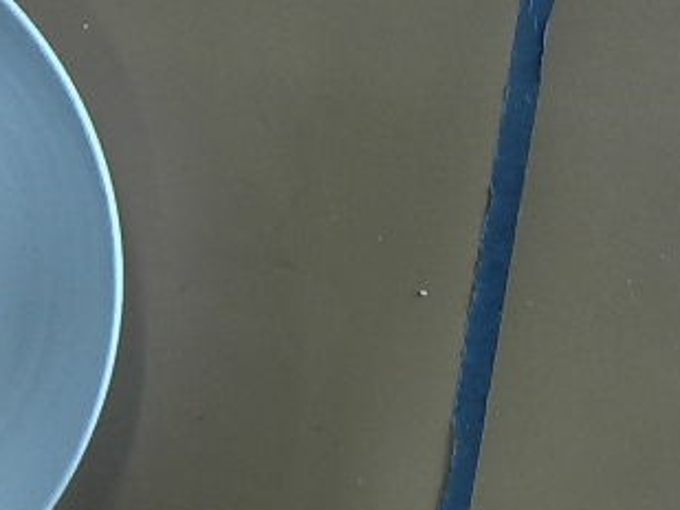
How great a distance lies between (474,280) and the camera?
1.011 feet

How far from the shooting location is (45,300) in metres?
0.315

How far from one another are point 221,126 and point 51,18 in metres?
0.062

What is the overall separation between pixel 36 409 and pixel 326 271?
9.4 centimetres

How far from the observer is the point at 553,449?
30.8 centimetres

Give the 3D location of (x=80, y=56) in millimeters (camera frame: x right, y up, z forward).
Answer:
(-79, 61, 320)

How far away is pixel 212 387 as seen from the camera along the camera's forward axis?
12.61 inches

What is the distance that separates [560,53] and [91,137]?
5.52 inches

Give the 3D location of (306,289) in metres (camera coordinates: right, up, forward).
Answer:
(-0.010, -0.010, 0.315)

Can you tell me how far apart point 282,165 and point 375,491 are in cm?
10.4

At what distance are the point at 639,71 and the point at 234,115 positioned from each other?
12.4 cm

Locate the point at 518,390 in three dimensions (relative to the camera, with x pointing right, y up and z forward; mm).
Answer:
(54, -41, 308)

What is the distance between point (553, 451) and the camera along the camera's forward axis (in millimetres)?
308

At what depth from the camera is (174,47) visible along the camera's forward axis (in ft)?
1.036

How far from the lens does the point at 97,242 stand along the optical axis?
1.006 feet

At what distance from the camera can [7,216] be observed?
0.317m

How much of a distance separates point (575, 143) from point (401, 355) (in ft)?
0.274

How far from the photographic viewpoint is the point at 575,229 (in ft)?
0.995
